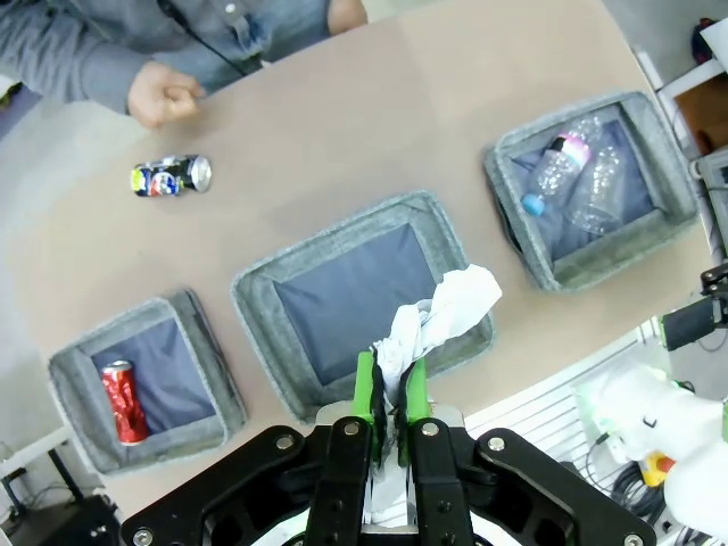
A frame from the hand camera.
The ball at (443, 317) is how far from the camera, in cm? 14.1
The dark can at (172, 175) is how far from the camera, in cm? 52.2
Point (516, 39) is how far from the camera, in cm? 54.1
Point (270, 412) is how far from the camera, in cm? 58.5
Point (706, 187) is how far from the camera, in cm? 135.2
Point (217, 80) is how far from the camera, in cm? 63.7
